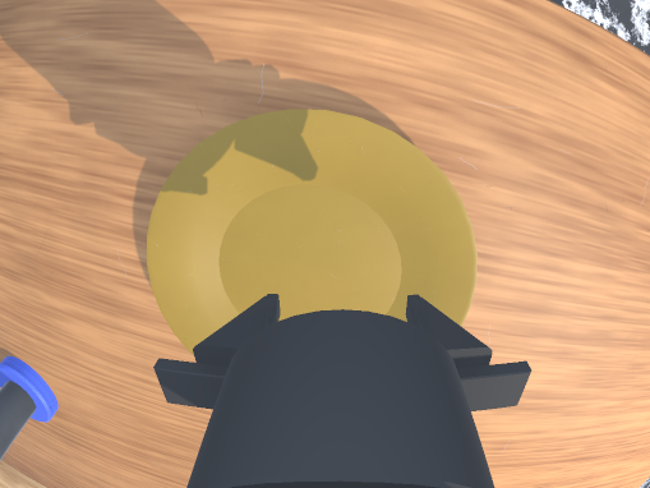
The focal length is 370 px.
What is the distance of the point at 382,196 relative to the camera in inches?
8.15

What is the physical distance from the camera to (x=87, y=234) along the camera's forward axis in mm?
238

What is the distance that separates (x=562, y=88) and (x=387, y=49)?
11.1 centimetres

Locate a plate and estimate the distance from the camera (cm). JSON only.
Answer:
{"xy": [307, 225], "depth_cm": 22.1}

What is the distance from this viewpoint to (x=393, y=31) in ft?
0.579

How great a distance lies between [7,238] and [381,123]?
0.324 m

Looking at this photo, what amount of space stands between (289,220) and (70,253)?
7.16 inches

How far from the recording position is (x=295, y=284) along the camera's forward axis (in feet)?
0.781

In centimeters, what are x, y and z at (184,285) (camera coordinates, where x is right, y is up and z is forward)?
(-9.2, -2.8, 23.3)

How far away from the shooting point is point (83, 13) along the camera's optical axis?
174mm

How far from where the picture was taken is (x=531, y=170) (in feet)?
0.665

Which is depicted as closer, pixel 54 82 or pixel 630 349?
pixel 54 82

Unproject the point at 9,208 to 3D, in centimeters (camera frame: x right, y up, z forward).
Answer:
(-26.7, 2.5, 23.5)

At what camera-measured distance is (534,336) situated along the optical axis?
253mm

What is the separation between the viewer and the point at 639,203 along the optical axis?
204 millimetres

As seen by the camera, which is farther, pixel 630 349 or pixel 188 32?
pixel 630 349

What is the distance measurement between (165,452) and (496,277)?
1.236 feet
